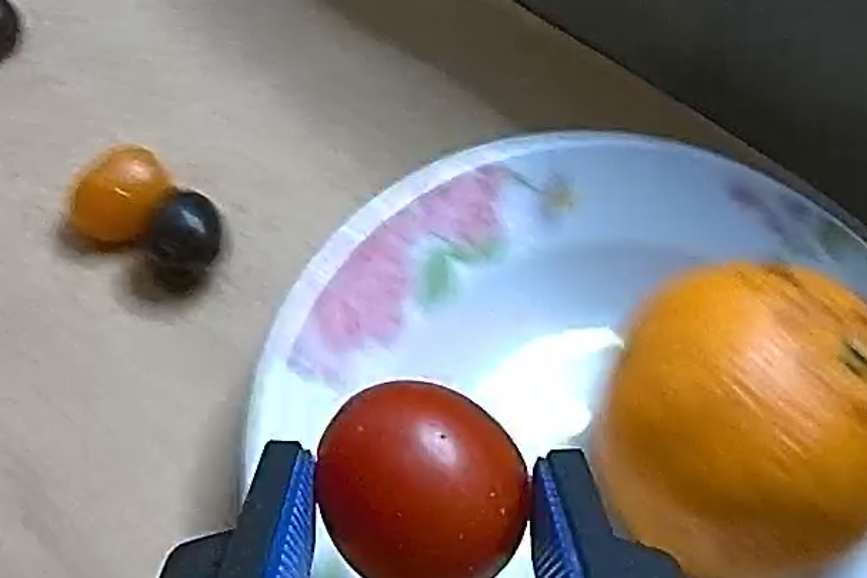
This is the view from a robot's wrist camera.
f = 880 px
[request] If a background remover erased everything farther away than the nearer of the small orange fruit seen at x=117, y=194 and the red tomato seen at x=419, y=478, would the small orange fruit seen at x=117, y=194 survive?
[reply] No.
[request] Turning the image 90 degrees clockwise, in which half would the small orange fruit seen at x=117, y=194 land, top or bottom?
[reply] Top.
[request] If the picture were rotated 90 degrees to the right, would the large orange seen at x=752, y=433 sit below or above the small orange fruit seen at x=117, y=194?
[reply] Below.
[request] Trimming the image from the top edge downward, which of the large orange seen at x=752, y=433 or the small orange fruit seen at x=117, y=194 stays visible longer?
[reply] The large orange.
[request] If you number the objects in this photo along a horizontal line so that the large orange seen at x=752, y=433 gets a larger number than the red tomato seen at x=419, y=478, do you start counting from the left or right?
[reply] Left.
